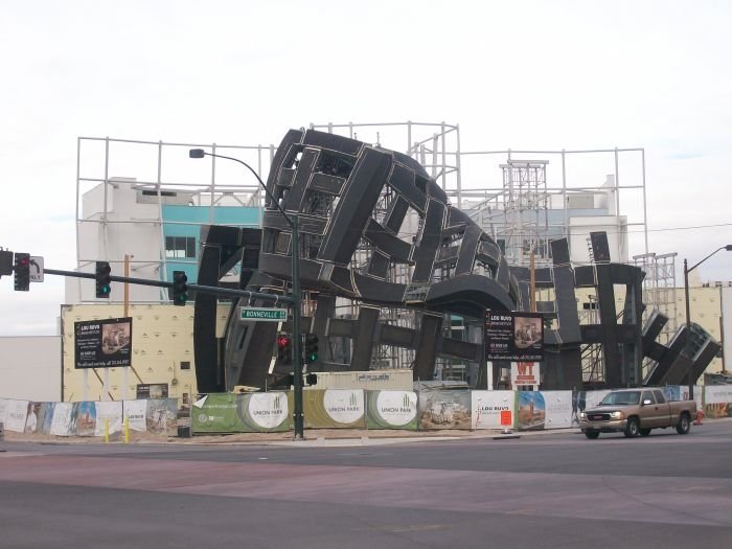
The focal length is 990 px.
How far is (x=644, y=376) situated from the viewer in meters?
73.8

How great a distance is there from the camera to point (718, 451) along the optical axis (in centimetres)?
2598

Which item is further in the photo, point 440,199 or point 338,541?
point 440,199

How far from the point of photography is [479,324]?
66.5 meters

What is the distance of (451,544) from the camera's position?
465 inches

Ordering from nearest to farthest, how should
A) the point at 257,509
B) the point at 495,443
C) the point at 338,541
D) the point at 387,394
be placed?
the point at 338,541, the point at 257,509, the point at 495,443, the point at 387,394

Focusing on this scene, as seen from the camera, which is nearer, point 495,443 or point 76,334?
point 495,443

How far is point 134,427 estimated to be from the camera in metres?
49.7

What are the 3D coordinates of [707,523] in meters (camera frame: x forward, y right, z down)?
(12.85, 4.44, 3.24)

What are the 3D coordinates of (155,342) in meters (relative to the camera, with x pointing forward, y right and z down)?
(76.00, -16.21, 5.23)

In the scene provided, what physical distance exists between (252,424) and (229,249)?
18.4 m

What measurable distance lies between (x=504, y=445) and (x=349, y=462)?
27.0 ft

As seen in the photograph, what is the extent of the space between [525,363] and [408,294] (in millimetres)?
10193

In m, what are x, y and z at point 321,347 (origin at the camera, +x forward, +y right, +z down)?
(57.94, -2.61, 4.29)

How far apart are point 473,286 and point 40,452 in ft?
90.2

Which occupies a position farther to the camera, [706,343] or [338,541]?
[706,343]

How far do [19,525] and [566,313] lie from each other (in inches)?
1913

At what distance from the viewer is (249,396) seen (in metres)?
46.8

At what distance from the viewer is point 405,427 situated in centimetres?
4459

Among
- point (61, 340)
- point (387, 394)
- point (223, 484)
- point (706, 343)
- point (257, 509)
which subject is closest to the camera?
point (257, 509)

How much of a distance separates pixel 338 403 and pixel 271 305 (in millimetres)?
14842

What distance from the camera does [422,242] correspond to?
193 ft

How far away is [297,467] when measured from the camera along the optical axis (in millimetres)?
25547
